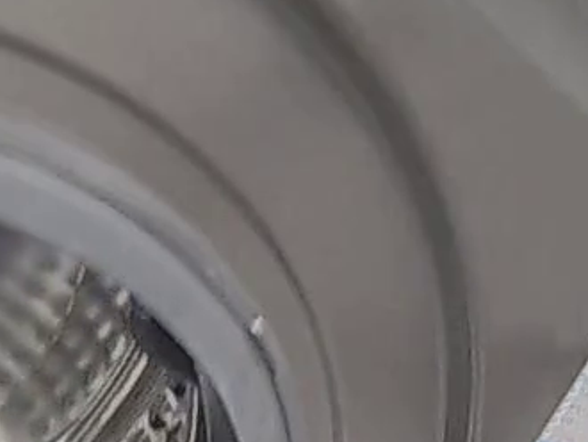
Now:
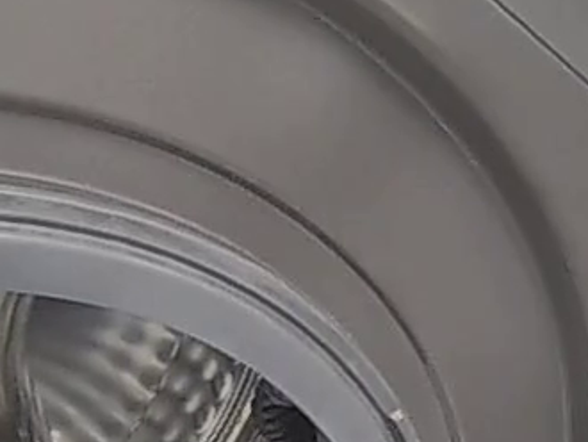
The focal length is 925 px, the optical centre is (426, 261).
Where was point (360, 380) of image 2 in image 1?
[220, 290]
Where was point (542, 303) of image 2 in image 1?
[415, 219]
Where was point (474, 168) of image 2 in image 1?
[342, 78]
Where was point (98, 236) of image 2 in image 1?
out of view
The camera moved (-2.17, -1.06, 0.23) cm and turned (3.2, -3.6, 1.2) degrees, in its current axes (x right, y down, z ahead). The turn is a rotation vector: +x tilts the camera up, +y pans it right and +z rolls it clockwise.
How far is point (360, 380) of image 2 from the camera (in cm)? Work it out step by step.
Same point in image 1: (220, 290)
Lens distortion: small
Corrected for the turn = (220, 290) rotated by (-3.2, 3.6, -1.2) degrees = (281, 345)
Parallax in x = 281 - 360 = -79 px
Pixels from centre = 281 - 426 = -145 px
Depth = (focal length * move right - pixels from centre * move ahead) / parallax = (925 * (-2.17) - (-145) * 0.23) / (-79) = (-2007.25 - (-33.35)) / (-79) = -1973.9 / (-79) = 25.0 cm
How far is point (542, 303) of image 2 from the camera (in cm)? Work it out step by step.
Same point in image 1: (415, 219)
Lens distortion: small
Corrected for the turn = (415, 219) rotated by (-3.2, 3.6, -1.2) degrees = (473, 270)
Parallax in x = 473 - 542 = -69 px
Pixels from centre = 473 - 426 = 47 px
Depth = (focal length * move right - pixels from centre * move ahead) / parallax = (925 * (-2.17) - 47 * 0.23) / (-69) = (-2007.25 - 10.81) / (-69) = -2018.06 / (-69) = 29.2 cm
